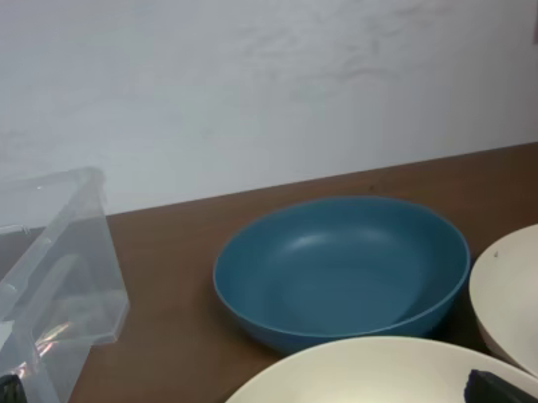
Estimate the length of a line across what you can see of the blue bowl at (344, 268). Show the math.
Real span ≈ 19.8 cm
Edges: (216, 287), (468, 254)
Span in pixels = √((468 − 216)² + (287 − 254)²) = 254 px
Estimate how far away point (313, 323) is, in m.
0.36
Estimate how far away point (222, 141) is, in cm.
59.7
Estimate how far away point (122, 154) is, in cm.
61.3
